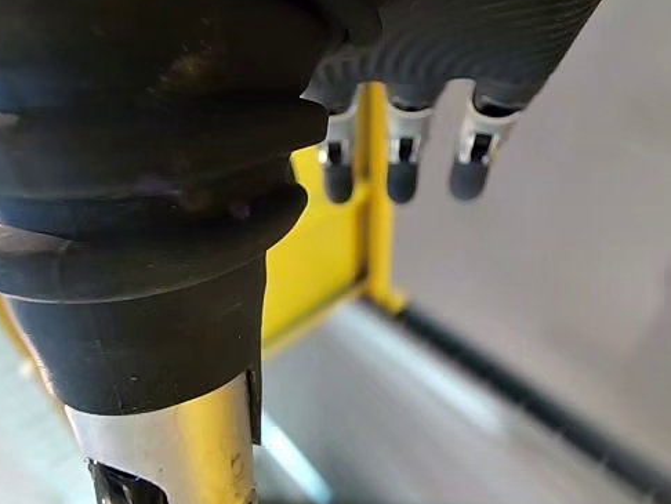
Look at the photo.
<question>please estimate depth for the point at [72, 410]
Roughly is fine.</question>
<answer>about 8 centimeters</answer>
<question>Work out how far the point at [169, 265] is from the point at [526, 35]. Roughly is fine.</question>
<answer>about 7 centimeters</answer>
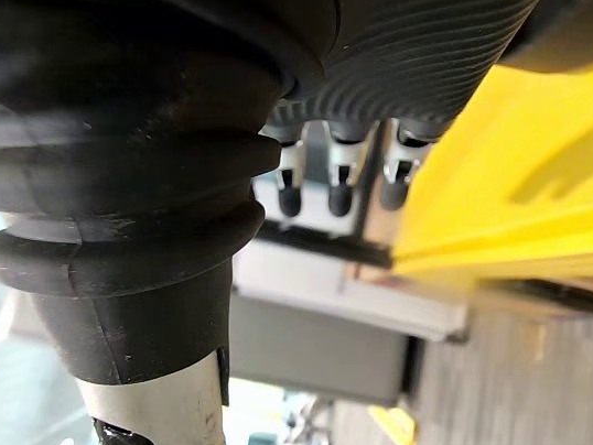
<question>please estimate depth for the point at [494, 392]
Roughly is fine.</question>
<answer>about 99 centimeters</answer>
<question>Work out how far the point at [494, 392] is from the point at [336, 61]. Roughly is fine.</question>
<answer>about 123 centimeters</answer>
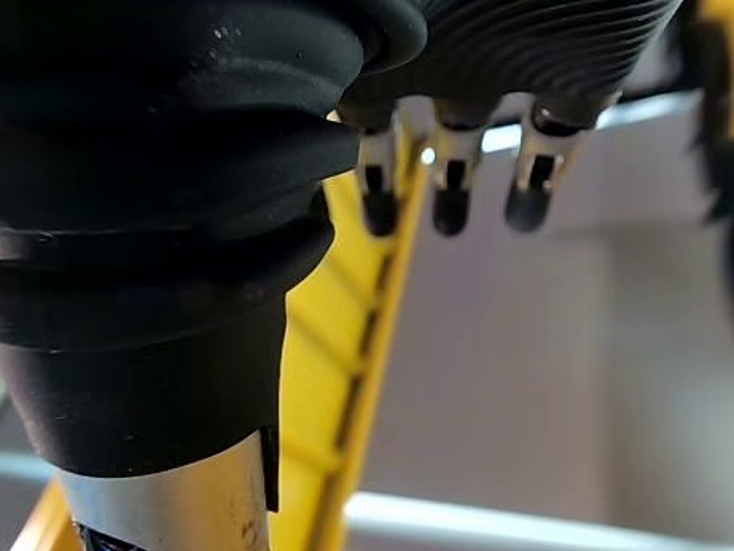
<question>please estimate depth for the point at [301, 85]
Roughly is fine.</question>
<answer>about 6 centimeters</answer>
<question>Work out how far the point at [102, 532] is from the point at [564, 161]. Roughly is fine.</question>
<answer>about 17 centimeters</answer>
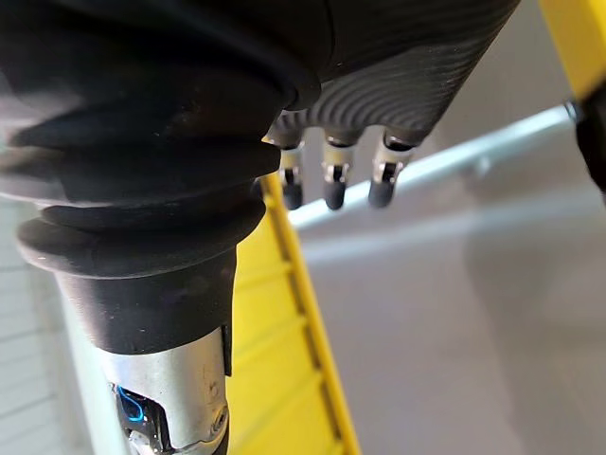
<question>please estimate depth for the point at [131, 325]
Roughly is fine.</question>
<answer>about 7 centimeters</answer>
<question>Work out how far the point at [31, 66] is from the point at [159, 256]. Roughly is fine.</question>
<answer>about 4 centimeters</answer>
